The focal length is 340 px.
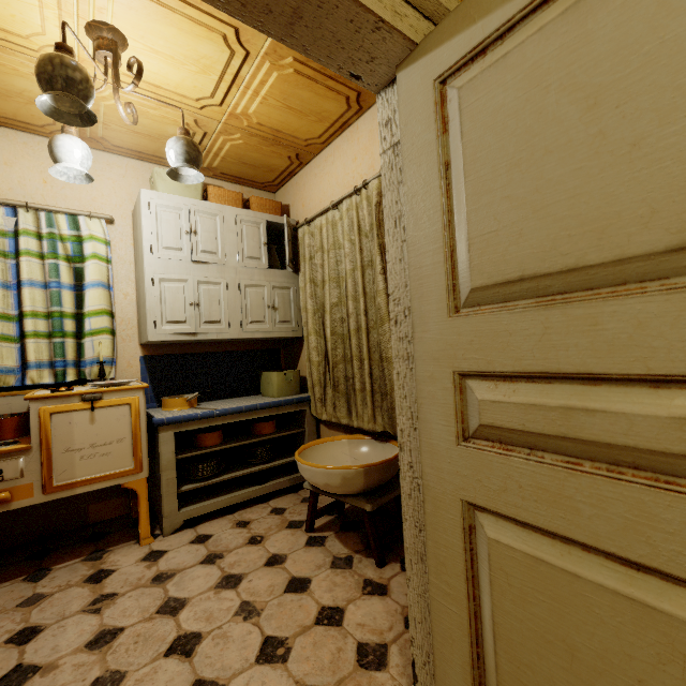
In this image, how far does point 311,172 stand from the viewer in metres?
3.10

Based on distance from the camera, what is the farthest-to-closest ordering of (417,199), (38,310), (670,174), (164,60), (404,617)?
(38,310)
(164,60)
(404,617)
(417,199)
(670,174)

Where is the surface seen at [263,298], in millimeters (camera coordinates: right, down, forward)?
(-704, -392, 3023)

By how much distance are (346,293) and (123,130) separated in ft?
6.69

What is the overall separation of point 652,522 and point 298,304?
287 cm

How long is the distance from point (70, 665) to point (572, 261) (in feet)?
7.49

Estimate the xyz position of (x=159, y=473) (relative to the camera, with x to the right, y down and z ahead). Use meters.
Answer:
(-1.28, 0.91, 2.39)

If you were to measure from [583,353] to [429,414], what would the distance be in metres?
0.46

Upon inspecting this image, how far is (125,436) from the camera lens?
2.23 metres

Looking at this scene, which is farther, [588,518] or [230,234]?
[230,234]

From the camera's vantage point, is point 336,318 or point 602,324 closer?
point 602,324

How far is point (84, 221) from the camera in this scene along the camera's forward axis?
2588 millimetres

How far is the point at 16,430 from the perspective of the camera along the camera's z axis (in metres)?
2.16

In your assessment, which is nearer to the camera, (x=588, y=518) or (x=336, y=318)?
(x=588, y=518)

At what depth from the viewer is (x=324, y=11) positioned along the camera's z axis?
0.92m

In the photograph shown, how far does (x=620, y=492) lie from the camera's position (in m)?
0.68

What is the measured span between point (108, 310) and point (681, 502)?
3.23m

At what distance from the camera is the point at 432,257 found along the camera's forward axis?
3.36 feet

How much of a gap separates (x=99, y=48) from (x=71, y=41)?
23cm

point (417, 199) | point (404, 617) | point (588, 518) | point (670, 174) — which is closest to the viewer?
point (670, 174)

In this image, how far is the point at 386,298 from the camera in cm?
219

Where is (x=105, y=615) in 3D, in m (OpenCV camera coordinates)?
(-1.15, 1.32, 1.65)

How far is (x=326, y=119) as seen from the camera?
255 centimetres
